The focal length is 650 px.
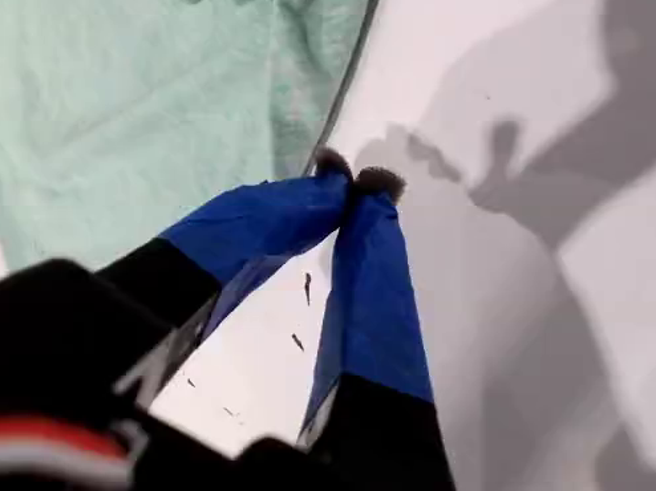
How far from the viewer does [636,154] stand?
148 mm

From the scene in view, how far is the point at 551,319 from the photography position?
16.7cm

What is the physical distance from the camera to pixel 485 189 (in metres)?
0.171

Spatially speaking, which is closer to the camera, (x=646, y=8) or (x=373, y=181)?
(x=646, y=8)

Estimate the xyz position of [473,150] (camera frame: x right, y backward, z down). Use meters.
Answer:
(0.038, -0.171, -0.025)

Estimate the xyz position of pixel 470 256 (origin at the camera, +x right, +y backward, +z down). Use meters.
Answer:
(0.039, -0.178, 0.003)

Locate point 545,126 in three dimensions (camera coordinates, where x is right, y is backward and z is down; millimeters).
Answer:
(53, -159, -29)

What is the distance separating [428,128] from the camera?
7.02 inches

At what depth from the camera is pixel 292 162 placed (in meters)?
0.203

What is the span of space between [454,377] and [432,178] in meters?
0.058

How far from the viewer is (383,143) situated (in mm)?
188

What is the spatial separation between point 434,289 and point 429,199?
1.03 inches

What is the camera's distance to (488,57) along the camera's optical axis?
165 millimetres

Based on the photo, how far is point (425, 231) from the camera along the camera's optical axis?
184mm

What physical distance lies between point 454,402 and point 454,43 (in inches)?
3.98

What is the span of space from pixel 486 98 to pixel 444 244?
0.135ft

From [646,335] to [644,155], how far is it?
42 mm

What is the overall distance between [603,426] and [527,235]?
0.052m

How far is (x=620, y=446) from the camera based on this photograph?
0.161m
